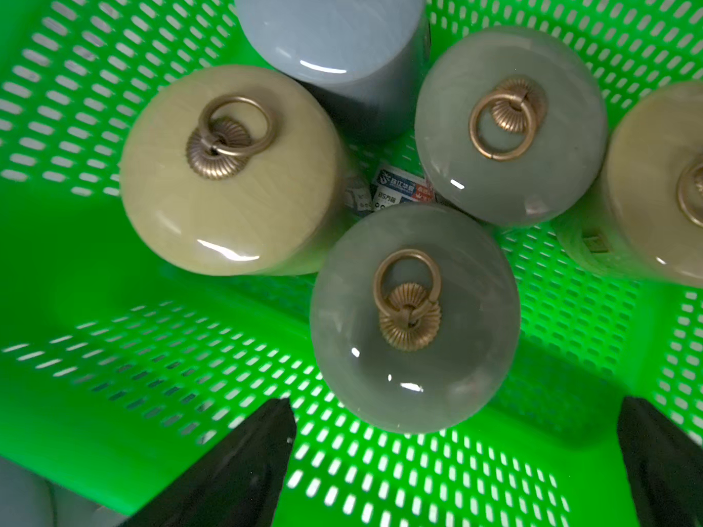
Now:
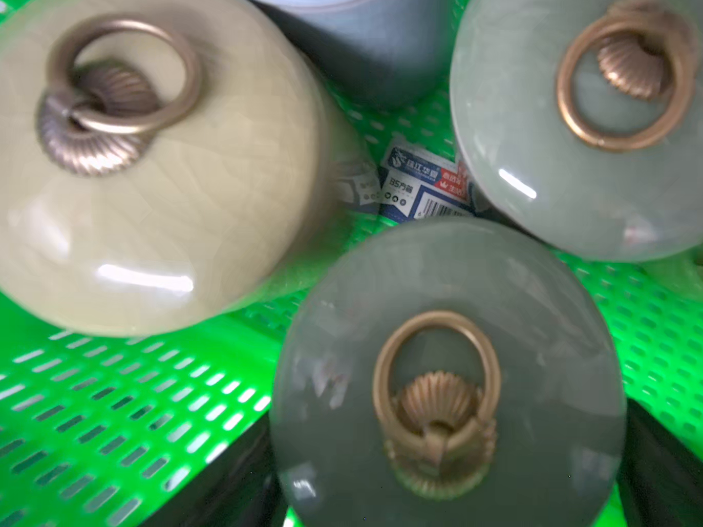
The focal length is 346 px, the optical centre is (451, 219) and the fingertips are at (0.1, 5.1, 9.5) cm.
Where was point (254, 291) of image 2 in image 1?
[299, 249]
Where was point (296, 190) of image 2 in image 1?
[326, 188]
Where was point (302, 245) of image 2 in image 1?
[326, 224]
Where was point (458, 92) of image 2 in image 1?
[419, 132]
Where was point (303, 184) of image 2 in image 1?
[329, 184]
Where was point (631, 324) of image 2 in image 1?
[559, 295]
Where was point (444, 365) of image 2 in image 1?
[411, 279]
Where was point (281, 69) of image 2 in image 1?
[316, 121]
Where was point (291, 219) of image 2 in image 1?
[323, 204]
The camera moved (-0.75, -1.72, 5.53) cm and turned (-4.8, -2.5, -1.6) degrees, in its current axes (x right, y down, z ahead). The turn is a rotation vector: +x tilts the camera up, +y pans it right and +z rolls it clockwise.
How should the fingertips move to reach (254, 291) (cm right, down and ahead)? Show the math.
Same point in image 1: (299, 249)
Lens distortion: small
Without the rotation = (299, 249) rotated by (4.8, 2.5, 1.6) degrees = (317, 216)
Shift in y = 216 - 291 = -75 px
Pixels from centre = 216 - 219 = -3 px
Depth = (focal length × move down - pixels from centre × move ahead) / shift = (346 × (-1.72) - (-3) × 5.53) / (-75) = (-595.12 - (-16.59)) / (-75) = -578.53 / (-75) = 7.7 cm
Right of the camera = (x - centre x) × depth / focal length = (254 - 451) × 7.7 / 346 = -4.4 cm
Down from the camera = (y - centre y) × depth / focal length = (291 - 219) × 7.7 / 346 = 1.6 cm
From the fingertips = (right, down, depth) - fingertips = (-4.4, 1.6, 7.7) - (0.1, 5.1, 9.5) = (-4.5, -3.5, -1.8) cm
Between the fingers? no
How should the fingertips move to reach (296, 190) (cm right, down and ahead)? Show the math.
Same point in image 1: (326, 188)
Lens distortion: small
Without the rotation = (326, 188) rotated by (4.8, 2.5, 1.6) degrees = (343, 156)
Shift in x = 343 - 296 = 47 px
Pixels from centre = 343 - 451 = -108 px
Depth = (focal length × move right - pixels from centre × move ahead) / shift = (346 × (-0.75) - (-108) × 5.53) / 47 = (-259.5 - (-597.24)) / 47 = 337.74 / 47 = 7.2 cm
Right of the camera = (x - centre x) × depth / focal length = (296 - 451) × 7.2 / 346 = -3.2 cm
Down from the camera = (y - centre y) × depth / focal length = (190 - 219) × 7.2 / 346 = -0.6 cm
From the fingertips = (right, down, depth) - fingertips = (-3.2, -0.6, 7.2) - (0.1, 5.1, 9.5) = (-3.3, -5.7, -2.3) cm
Between the fingers? no
